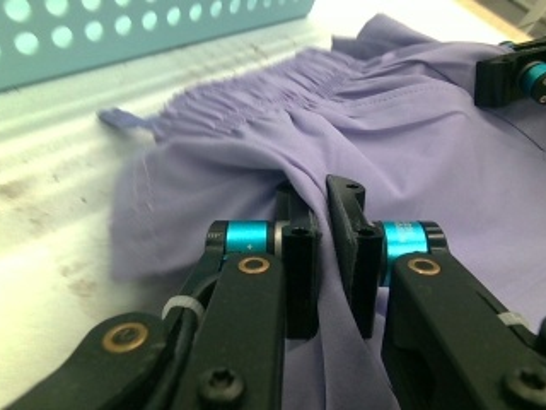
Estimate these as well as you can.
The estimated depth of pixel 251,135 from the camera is 141 mm.
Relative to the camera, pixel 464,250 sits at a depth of 143 mm.
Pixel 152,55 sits 217 mm from the camera.
